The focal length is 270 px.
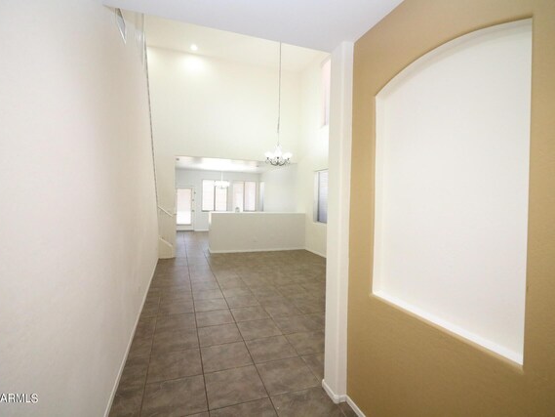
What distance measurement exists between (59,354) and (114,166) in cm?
143

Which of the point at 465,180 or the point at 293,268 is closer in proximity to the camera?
the point at 465,180

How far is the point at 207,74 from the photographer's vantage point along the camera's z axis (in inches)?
318

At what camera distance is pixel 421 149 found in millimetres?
1539

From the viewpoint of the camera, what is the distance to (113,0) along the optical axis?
1.75 m

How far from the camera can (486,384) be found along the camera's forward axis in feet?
3.76

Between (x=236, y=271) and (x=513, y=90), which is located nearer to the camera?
(x=513, y=90)

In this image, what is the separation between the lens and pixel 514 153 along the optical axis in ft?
3.70

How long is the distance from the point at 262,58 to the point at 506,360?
8.84 m

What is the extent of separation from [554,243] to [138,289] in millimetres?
3802

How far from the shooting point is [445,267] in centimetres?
142

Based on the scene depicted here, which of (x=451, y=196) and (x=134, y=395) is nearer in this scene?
(x=451, y=196)

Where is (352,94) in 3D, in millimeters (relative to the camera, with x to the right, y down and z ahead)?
(572, -869, 2020)

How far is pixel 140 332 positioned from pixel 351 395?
2.39 metres

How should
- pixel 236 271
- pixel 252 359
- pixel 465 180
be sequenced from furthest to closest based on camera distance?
pixel 236 271 → pixel 252 359 → pixel 465 180

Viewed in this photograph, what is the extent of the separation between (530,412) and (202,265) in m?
5.98

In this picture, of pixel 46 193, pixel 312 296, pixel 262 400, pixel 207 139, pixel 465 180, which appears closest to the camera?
pixel 46 193

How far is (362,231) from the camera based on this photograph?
1.89 meters

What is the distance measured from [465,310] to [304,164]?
7.36 metres

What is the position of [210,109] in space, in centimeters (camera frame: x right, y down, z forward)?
(-202, -297, 807)

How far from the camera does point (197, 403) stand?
2.02 meters

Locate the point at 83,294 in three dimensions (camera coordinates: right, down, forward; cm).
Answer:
(-108, 48, 151)

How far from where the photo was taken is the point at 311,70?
26.9ft
